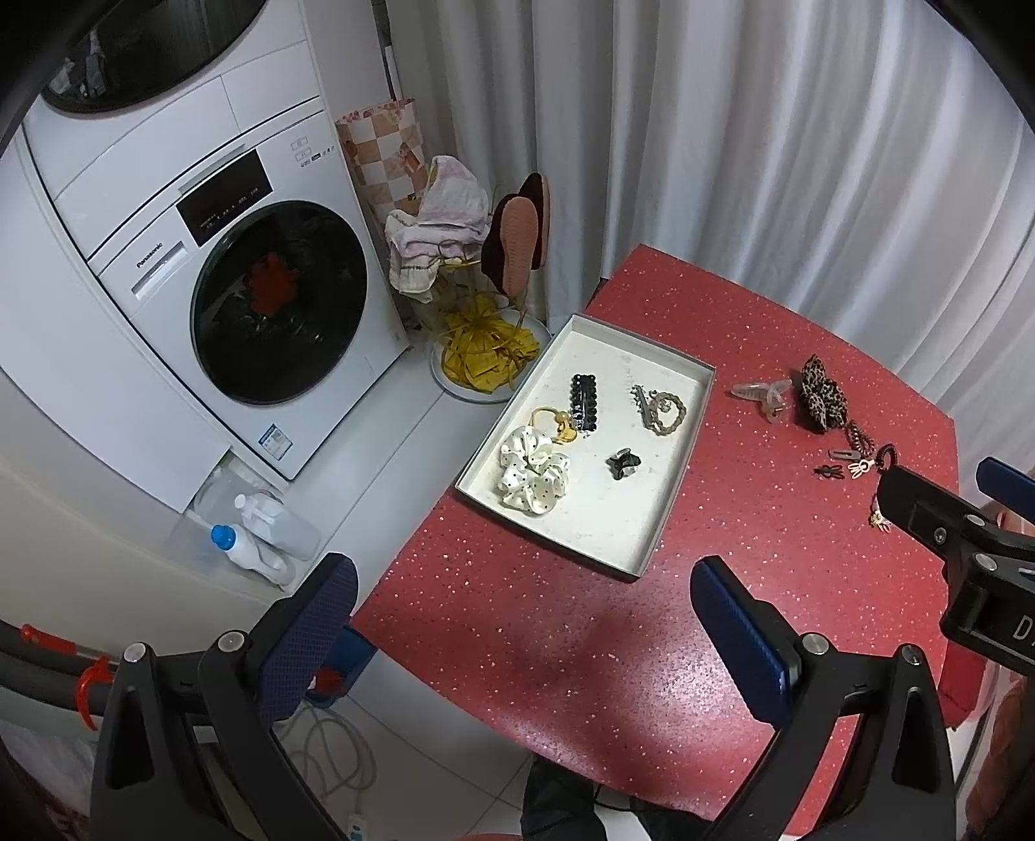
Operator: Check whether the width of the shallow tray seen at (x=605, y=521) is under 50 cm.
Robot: Yes.
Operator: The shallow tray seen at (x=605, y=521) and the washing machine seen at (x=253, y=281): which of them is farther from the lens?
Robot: It would be the washing machine.
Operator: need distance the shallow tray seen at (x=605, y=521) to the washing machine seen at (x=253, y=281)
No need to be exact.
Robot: It comes to 81 cm.
